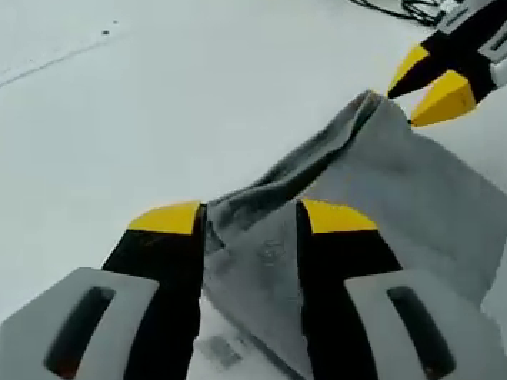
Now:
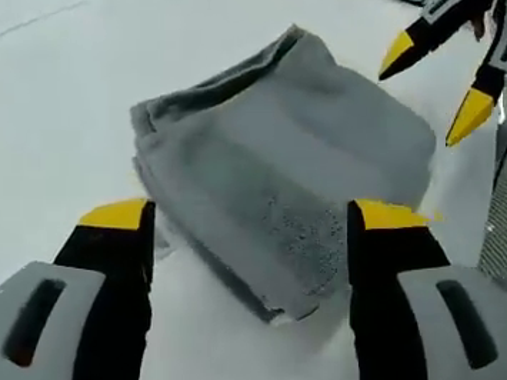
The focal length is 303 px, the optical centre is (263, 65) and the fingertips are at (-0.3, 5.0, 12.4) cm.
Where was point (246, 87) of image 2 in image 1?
[318, 175]
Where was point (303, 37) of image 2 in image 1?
[380, 105]
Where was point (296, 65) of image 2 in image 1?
[373, 140]
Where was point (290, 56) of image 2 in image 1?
[366, 130]
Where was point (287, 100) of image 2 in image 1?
[363, 185]
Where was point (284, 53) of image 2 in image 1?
[360, 127]
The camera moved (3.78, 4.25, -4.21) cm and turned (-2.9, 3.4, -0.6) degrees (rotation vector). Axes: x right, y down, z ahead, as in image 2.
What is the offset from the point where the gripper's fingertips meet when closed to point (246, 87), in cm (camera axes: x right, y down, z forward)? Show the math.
Match in image 1: (318, 175)
Lens distortion: small
With the camera's turn undone = (318, 175) rotated by (2.9, -3.4, 0.6) degrees = (298, 158)
Disparity in y = 158 - 87 = 71 px
Pixels from centre = 158 - 65 = 93 px
Depth = (focal length * move down - pixels from centre * move ahead) / disparity = (303 * 4.25 - 93 * (-4.21)) / 71 = (1287.75 - (-391.53)) / 71 = 1679.28 / 71 = 23.7 cm
Right of the camera = (x - centre x) * depth / focal length = (246 - 263) * 23.7 / 303 = -1.3 cm
Down from the camera = (y - centre y) * depth / focal length = (87 - 65) * 23.7 / 303 = 1.7 cm
From the fingertips = (right, down, depth) - fingertips = (-1.3, 1.7, 23.7) - (-0.3, 5.0, 12.4) = (-1.0, -3.3, 11.3) cm
Would the fingertips close on that exact spot? no
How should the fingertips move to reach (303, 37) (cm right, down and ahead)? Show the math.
Match in image 1: (380, 105)
Lens distortion: too large to triangulate
Depth ~ 26.6 cm
Right of the camera = (x - centre x) * depth / focal length = (303 - 263) * 26.6 / 303 = 3.5 cm
Down from the camera = (y - centre y) * depth / focal length = (37 - 65) * 26.6 / 303 = -2.5 cm
From the fingertips = (right, down, depth) - fingertips = (3.5, -2.5, 26.6) - (-0.3, 5.0, 12.4) = (3.8, -7.5, 14.2) cm
Would the fingertips close on that exact spot? no
